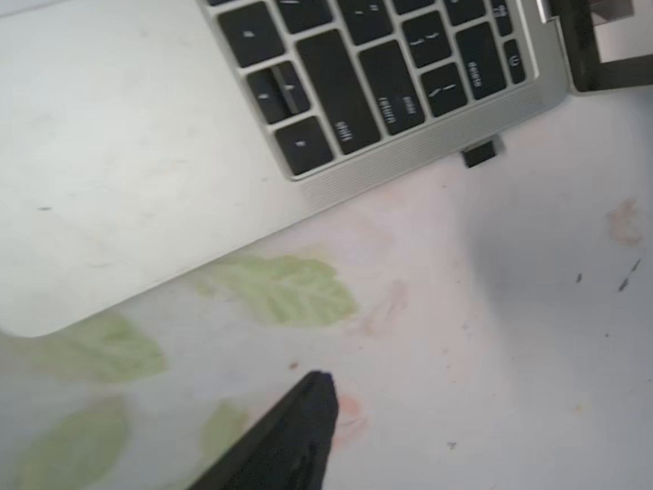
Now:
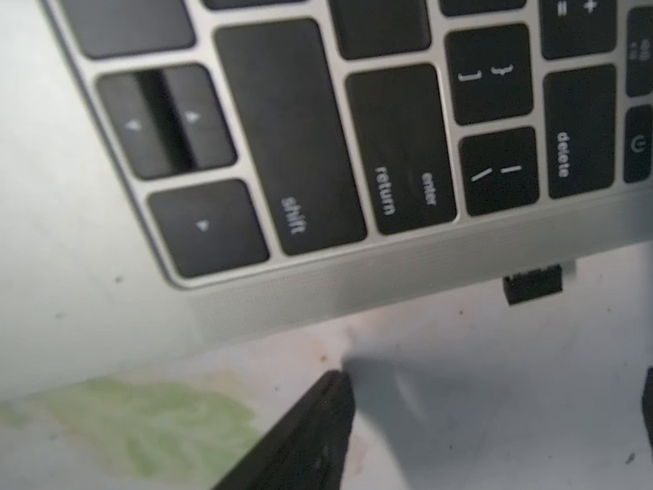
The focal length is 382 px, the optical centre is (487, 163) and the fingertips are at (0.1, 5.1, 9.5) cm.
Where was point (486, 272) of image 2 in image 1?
[450, 148]
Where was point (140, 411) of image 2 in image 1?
[273, 277]
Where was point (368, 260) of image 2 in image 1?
[385, 150]
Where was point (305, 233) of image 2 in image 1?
[351, 140]
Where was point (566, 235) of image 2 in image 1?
[489, 119]
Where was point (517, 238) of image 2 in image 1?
[462, 125]
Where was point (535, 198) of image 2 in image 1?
[466, 101]
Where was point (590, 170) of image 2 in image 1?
[492, 80]
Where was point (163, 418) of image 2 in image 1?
[286, 280]
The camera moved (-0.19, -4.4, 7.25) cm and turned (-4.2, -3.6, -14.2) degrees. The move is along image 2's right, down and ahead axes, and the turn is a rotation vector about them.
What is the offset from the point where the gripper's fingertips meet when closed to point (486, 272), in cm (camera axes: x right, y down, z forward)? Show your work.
Match in image 1: (450, 148)
Lens distortion: small
Without the rotation = (450, 148) rotated by (4.2, 3.6, 14.2) degrees = (482, 115)
Parallax in y = 115 - 272 = -157 px
Pixels from centre = 115 - 163 = -48 px
Depth = (focal length · move down - pixels from centre · move ahead) / parallax = (382 · (-4.4) - (-48) · 7.25) / (-157) = (-1680.8 - (-348)) / (-157) = -1332.8 / (-157) = 8.5 cm
Right of the camera ≈ 0.0 cm
Down from the camera ≈ 2.2 cm
Offset = (right, down, depth) - fingertips = (0.0, 2.2, 8.5) - (0.1, 5.1, 9.5) = (-0.1, -2.9, -1.0) cm
Would the fingertips close on that exact spot? no
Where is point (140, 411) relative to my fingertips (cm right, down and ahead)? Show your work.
Match in image 1: (273, 277)
Lens distortion: small
Without the rotation = (273, 277) rotated by (4.2, 3.6, 14.2) degrees = (289, 194)
Parallax in y = 194 - 411 = -217 px
Pixels from centre = 194 - 163 = 31 px
Depth = (focal length · move down - pixels from centre · move ahead) / parallax = (382 · (-4.4) - 31 · 7.25) / (-217) = (-1680.8 - 224.75) / (-217) = -1905.55 / (-217) = 8.8 cm
Right of the camera ≈ -8.0 cm
Down from the camera ≈ 5.3 cm
Offset = (right, down, depth) - fingertips = (-8.0, 5.3, 8.8) - (0.1, 5.1, 9.5) = (-8.1, 0.2, -0.7) cm
Would the fingertips close on that exact spot? no
